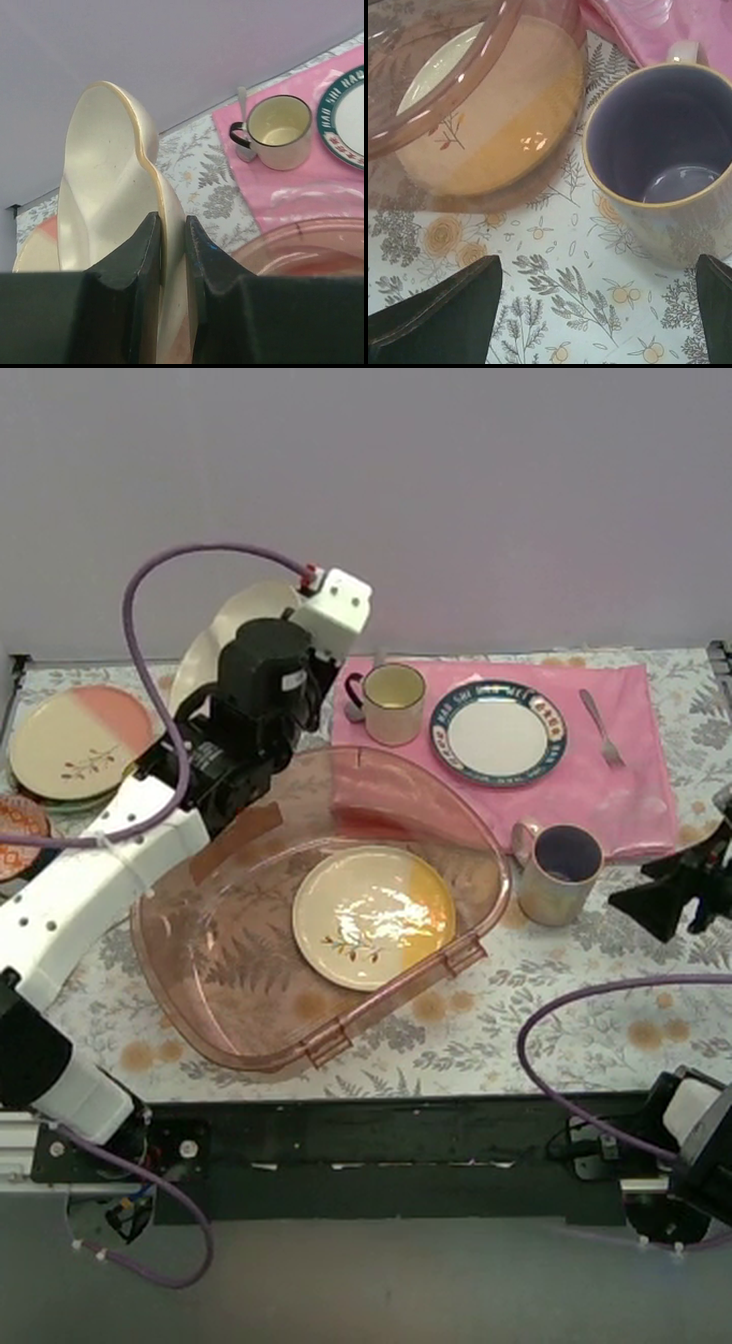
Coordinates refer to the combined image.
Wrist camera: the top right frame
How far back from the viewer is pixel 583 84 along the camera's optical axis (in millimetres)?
392

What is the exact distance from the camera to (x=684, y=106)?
0.25 meters

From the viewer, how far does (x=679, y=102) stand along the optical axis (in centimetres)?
24.4

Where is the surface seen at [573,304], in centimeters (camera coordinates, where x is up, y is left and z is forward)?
(-9.2, -1.8, 31.2)

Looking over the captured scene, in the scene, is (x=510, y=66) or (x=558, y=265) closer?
(x=510, y=66)

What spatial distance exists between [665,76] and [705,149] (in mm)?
72

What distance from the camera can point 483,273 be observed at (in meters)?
0.13

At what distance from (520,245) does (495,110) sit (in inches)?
4.43

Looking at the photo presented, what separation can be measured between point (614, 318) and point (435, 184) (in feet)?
0.64

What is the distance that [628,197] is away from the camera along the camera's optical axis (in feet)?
0.92

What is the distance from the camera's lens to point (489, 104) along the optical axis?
1.011ft

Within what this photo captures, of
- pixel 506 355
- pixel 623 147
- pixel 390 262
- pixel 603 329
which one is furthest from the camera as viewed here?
pixel 390 262

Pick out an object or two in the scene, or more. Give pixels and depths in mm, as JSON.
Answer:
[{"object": "cream floral plate", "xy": [489, 112], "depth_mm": 314}]

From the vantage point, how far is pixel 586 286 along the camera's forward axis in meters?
0.31

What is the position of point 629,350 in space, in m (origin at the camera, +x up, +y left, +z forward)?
(-0.116, -0.054, 0.279)

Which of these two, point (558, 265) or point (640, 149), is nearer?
point (640, 149)

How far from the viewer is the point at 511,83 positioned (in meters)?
0.32

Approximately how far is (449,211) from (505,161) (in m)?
0.08
